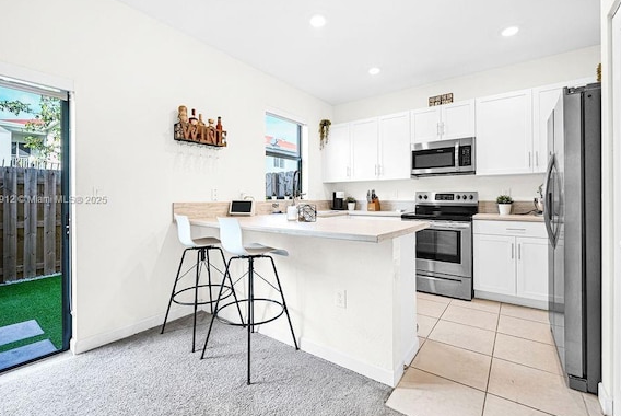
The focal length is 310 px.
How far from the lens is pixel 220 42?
308 centimetres

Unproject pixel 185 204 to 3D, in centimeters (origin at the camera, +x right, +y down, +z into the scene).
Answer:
(-120, -4, 294)

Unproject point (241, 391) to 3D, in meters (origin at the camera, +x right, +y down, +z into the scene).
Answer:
(-0.40, 1.06, 1.80)

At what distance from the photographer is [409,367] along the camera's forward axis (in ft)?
6.68

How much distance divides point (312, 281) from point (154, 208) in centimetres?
157

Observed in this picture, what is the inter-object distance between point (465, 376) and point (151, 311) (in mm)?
2497

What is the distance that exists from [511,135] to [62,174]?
4.32 meters

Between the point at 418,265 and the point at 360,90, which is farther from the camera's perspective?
the point at 360,90

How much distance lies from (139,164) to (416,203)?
347 cm

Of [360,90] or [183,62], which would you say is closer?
[183,62]

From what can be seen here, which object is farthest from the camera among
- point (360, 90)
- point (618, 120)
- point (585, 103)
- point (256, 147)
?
point (360, 90)

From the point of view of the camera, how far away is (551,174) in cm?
210

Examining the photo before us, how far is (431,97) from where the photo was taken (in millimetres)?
4143

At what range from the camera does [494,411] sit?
64.0 inches

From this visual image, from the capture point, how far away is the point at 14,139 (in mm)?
2103

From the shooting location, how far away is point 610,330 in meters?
1.53

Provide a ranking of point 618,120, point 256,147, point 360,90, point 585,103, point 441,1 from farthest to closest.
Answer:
1. point 360,90
2. point 256,147
3. point 441,1
4. point 585,103
5. point 618,120

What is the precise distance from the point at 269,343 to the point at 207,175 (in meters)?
1.73

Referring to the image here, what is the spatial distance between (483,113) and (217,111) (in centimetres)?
307

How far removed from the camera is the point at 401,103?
445 cm

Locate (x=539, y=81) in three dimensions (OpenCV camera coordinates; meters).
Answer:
(2.64, -1.46, 3.46)

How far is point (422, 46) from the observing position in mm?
3147
